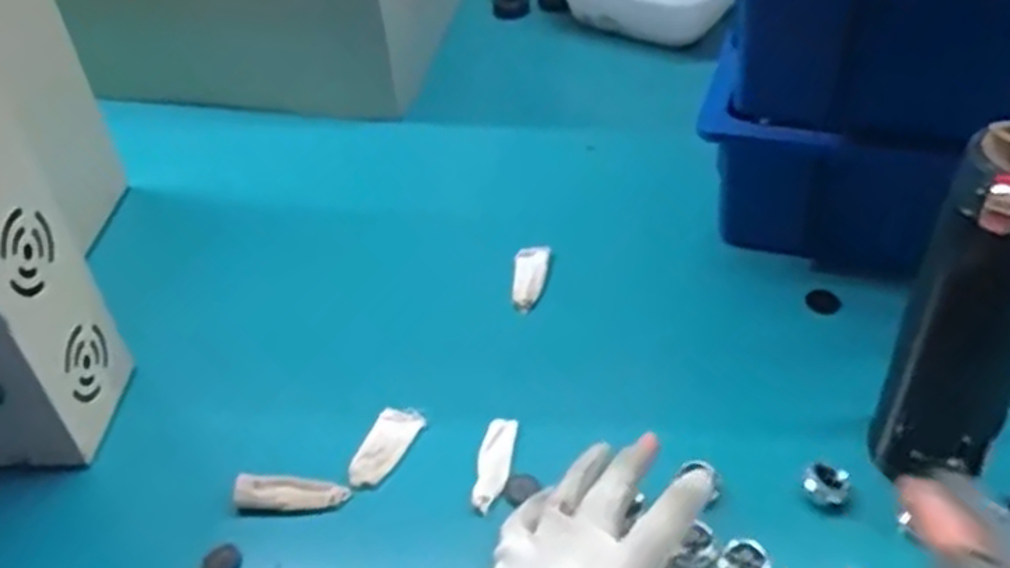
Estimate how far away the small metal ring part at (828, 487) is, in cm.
52.1
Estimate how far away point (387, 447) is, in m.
0.561
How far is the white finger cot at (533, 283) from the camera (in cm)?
67.1
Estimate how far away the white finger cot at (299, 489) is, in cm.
53.9
